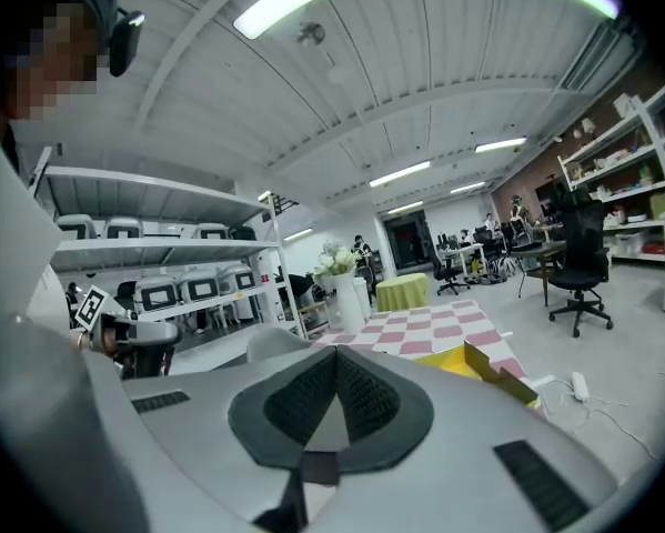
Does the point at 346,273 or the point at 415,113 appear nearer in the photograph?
the point at 346,273

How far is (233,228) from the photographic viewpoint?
157.1 cm

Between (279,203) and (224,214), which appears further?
(279,203)

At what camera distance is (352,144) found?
245.3 cm

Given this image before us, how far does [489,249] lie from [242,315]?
6.495m

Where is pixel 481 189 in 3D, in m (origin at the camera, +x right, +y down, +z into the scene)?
(4.401, -2.277, 3.666)

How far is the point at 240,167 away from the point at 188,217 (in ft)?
4.142

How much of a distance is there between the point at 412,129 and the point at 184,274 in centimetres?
360.5

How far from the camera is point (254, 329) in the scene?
1.675 meters

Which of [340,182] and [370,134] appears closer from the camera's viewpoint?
[370,134]

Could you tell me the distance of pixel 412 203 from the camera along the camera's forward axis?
14.648ft

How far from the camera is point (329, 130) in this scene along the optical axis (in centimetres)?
198.0

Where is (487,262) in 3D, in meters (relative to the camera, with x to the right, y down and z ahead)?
(3.593, -0.072, 3.020)

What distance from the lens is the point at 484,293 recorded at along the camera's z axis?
2281mm

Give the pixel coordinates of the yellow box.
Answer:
[485,371]

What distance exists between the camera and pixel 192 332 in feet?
11.176

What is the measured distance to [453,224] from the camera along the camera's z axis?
4118 millimetres

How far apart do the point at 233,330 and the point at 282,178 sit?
11.298ft
